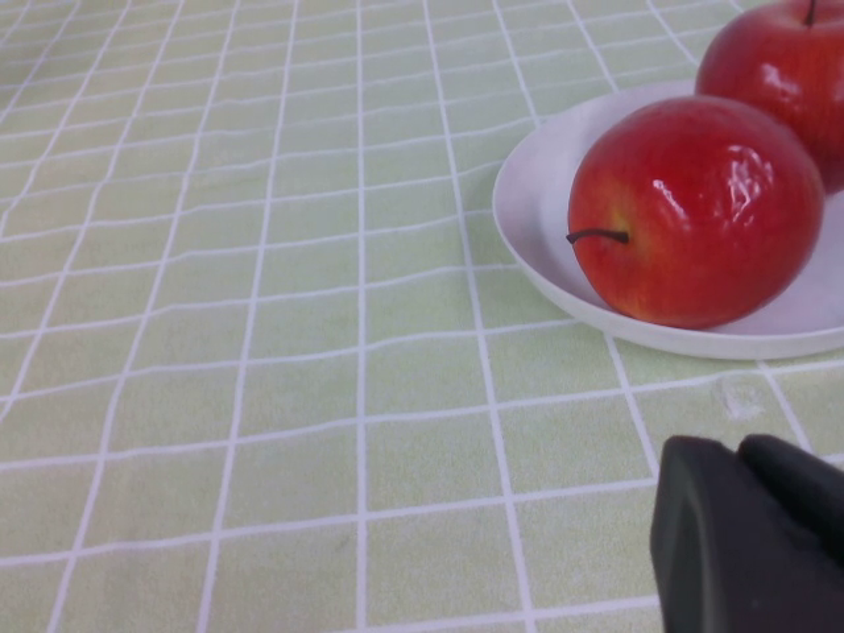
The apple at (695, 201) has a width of 0.081 meters.
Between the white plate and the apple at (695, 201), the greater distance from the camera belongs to the white plate.
